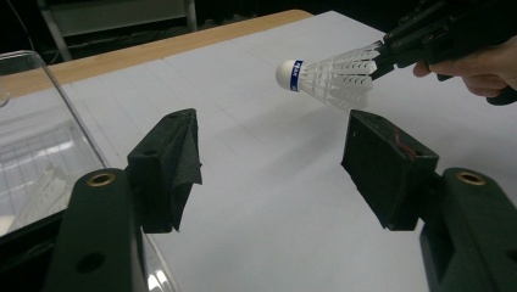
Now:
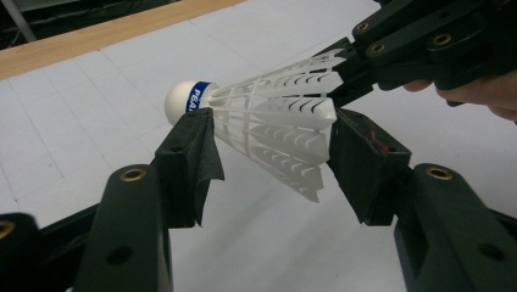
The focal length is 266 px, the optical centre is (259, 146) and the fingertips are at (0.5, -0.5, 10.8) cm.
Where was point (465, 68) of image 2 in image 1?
[441, 52]
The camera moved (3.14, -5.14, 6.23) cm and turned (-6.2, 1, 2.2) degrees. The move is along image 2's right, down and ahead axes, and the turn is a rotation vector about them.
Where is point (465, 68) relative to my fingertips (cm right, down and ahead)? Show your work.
Same point in image 1: (441, 52)
Lens distortion: small
With the camera's turn undone = (441, 52) rotated by (6.2, -1, -2.2) degrees = (438, 12)
Parallax in y = 12 − 68 = -56 px
Pixels from centre = 12 − 146 = -134 px
Depth = (focal length × move down − pixels from centre × move ahead) ÷ parallax = (266 × (-5.14) − (-134) × 6.23) ÷ (-56) = (-1367.24 − (-834.82)) ÷ (-56) = -532.42 ÷ (-56) = 9.5 cm
Right of the camera = (x − centre x) × depth ÷ focal length = (465 − 259) × 9.5 ÷ 266 = 7.4 cm
Down from the camera = (y − centre y) × depth ÷ focal length = (68 − 146) × 9.5 ÷ 266 = -2.8 cm
Offset = (right, down, depth) − fingertips = (7.4, -2.8, 9.5) − (0.5, -0.5, 10.8) = (6.9, -2.3, -1.3) cm
Would closing now pinch that exact spot? no
